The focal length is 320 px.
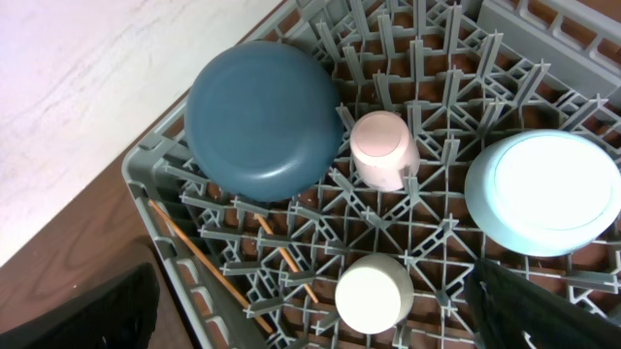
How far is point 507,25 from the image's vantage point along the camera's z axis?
351 mm

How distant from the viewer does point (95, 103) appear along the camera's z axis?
47.9 centimetres

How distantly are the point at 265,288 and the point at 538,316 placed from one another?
1.226 feet

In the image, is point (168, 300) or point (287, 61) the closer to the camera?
point (287, 61)

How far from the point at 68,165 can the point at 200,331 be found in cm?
40.0

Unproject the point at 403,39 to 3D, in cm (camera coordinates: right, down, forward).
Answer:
(13.1, -18.4, 43.1)

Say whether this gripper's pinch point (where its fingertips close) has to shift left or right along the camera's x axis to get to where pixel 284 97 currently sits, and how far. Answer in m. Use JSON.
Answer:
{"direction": "left", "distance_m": 0.025}

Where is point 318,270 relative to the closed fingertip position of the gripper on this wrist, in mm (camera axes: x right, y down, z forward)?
(14, 85, 289)

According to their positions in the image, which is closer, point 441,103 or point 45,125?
point 441,103

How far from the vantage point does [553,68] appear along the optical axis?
342 mm

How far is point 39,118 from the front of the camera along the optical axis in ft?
1.471

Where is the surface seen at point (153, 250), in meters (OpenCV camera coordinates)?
(-0.241, 0.122, 0.491)

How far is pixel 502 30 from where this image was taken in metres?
0.365

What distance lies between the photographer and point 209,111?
361 millimetres

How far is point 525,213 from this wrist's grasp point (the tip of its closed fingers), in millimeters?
241

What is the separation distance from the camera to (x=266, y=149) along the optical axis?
0.351 metres

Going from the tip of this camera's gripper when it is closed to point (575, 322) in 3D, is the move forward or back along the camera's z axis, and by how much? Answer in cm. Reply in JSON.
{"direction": "back", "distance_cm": 3.6}

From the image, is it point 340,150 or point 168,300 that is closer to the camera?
point 340,150

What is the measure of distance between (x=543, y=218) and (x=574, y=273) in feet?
0.340

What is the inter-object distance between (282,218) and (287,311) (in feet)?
0.383

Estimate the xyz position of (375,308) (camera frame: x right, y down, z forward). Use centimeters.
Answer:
(5.8, 11.7, 27.1)

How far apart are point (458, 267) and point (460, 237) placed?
3.1 cm

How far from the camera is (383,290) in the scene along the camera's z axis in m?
0.270

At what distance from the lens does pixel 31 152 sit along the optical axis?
1.565 ft

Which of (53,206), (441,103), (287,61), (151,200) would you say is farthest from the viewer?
(53,206)

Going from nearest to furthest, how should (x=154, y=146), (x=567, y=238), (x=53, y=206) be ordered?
(x=567, y=238) < (x=154, y=146) < (x=53, y=206)

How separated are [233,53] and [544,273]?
401 millimetres
